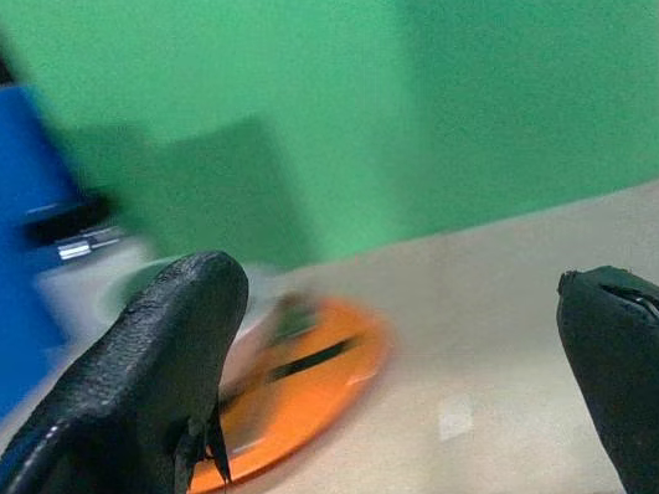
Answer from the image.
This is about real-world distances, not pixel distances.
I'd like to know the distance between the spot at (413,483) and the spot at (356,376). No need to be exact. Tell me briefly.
9 centimetres or so.
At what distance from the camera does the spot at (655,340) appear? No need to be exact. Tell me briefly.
Depth: 7 centimetres.
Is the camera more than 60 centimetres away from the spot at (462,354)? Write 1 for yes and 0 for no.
0
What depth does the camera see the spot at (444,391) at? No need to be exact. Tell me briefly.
I'd estimate 35 centimetres.
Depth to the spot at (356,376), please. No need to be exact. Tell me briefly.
36 centimetres or so.
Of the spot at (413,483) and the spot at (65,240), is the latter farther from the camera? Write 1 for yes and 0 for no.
1
